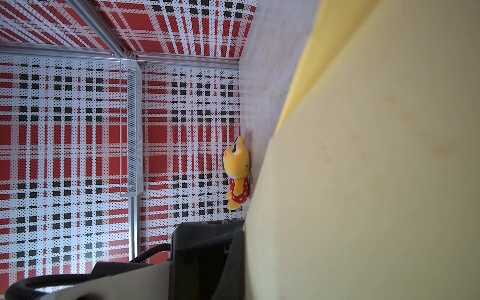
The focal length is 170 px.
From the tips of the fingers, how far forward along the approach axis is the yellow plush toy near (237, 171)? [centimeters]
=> 34.7cm
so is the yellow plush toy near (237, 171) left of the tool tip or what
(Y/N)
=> Y
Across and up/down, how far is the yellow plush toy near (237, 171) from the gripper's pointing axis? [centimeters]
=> left: 1.1cm, down: 19.5cm
